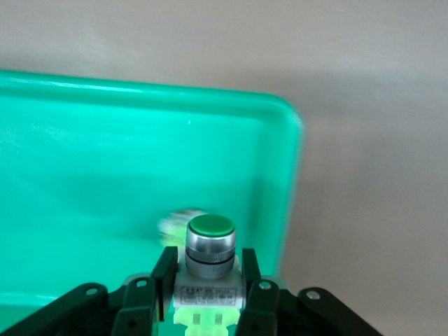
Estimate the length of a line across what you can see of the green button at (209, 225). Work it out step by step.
True size ~ 2.4 cm
Edges: (190, 225), (234, 225)
Size in pixels = 234 - 190 = 44 px
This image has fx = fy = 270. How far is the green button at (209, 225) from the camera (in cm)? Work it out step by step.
Depth = focal length * true size / size in pixels = 270 * 2.4 / 44 = 14.7 cm
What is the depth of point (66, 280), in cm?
27.3
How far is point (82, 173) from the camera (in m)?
0.24
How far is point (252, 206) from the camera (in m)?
0.25
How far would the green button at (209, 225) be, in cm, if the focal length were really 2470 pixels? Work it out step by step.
Depth = focal length * true size / size in pixels = 2470 * 2.4 / 44 = 134.7 cm
